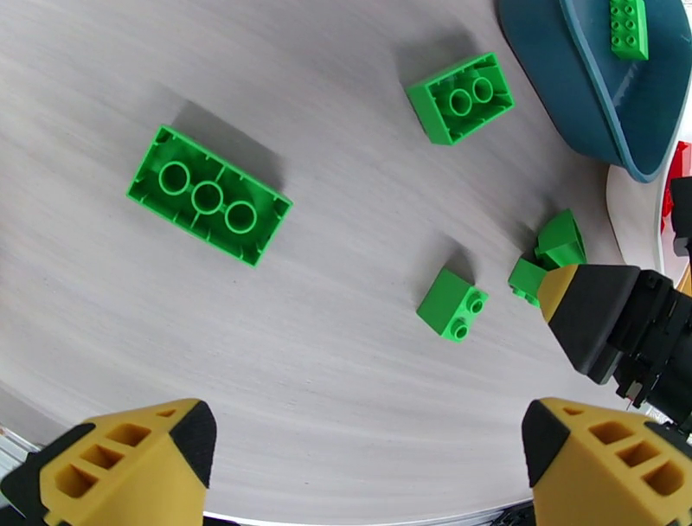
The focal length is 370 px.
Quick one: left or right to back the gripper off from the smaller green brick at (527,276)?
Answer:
left
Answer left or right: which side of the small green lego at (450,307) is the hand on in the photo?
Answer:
left
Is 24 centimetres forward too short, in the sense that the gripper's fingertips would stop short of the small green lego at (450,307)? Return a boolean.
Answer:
false
